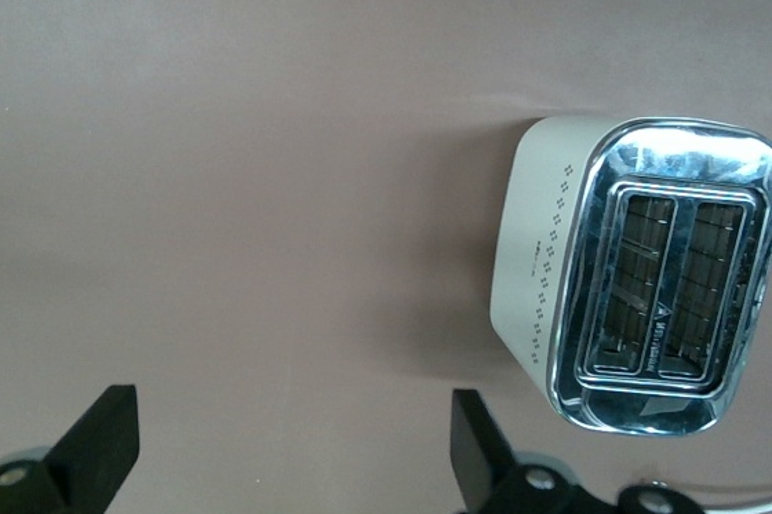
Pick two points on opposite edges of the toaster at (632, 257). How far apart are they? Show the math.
Actual span ≈ 24.7 cm
Opposite edges: (613, 431), (648, 118)
Span in the image = √((648 - 613)² + (431 - 118)²) = 315 px
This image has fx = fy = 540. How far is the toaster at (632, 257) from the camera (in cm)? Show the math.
Depth = focal length × actual span / span in the image = 540 × 24.7 / 315 = 42.3 cm
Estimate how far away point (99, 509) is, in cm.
12.6
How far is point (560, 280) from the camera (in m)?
0.406
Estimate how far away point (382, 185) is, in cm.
55.9
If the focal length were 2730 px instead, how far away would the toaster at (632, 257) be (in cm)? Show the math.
Depth = focal length × actual span / span in the image = 2730 × 24.7 / 315 = 214.1 cm
